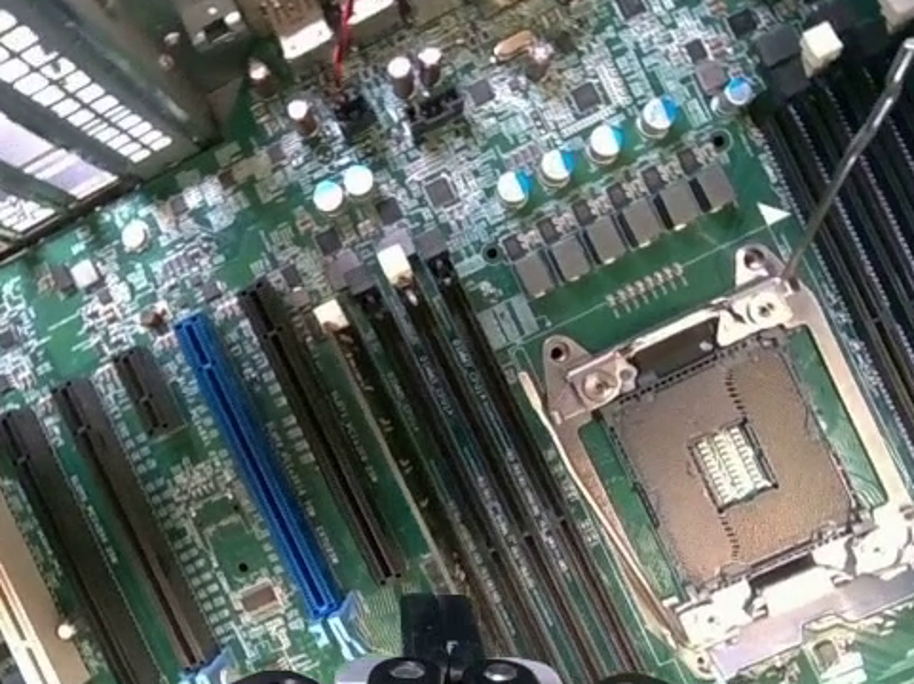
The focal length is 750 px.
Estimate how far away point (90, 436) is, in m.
0.21
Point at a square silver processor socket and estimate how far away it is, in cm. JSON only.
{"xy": [723, 464], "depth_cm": 20.1}
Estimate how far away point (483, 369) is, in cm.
20.1
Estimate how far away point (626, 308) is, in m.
0.20
